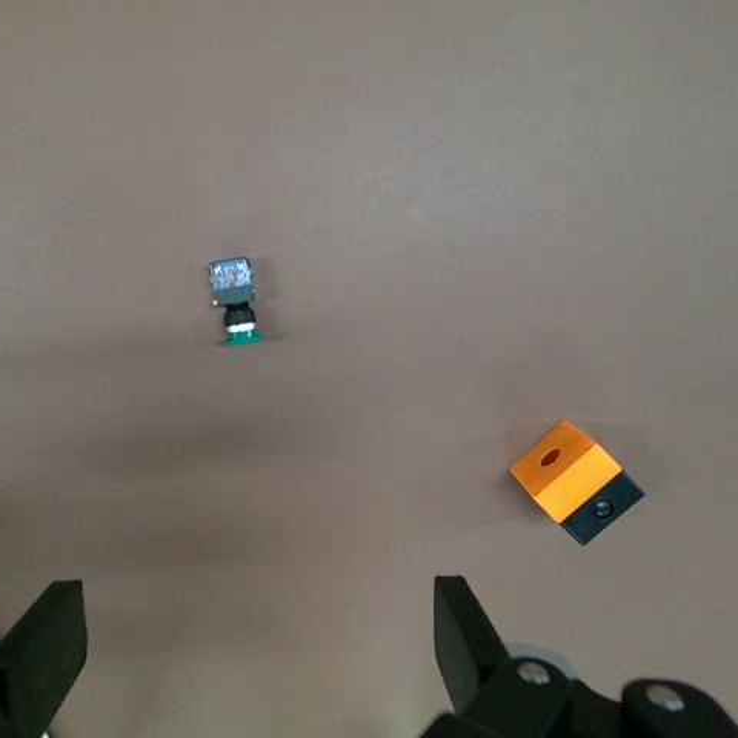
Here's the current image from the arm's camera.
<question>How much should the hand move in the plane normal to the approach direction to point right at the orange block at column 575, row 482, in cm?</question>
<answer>25.2cm to the right; 7.5cm down.</answer>
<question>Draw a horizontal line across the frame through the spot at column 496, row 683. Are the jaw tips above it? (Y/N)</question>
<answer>Y.</answer>
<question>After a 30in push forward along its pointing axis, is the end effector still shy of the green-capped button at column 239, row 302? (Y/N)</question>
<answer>N.</answer>
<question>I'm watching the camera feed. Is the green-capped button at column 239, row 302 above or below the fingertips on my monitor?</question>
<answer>Above.</answer>
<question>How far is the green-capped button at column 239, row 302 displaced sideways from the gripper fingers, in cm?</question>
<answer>4.0cm to the left.</answer>
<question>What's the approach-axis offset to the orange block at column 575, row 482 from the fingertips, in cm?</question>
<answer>Around 33.6cm.</answer>
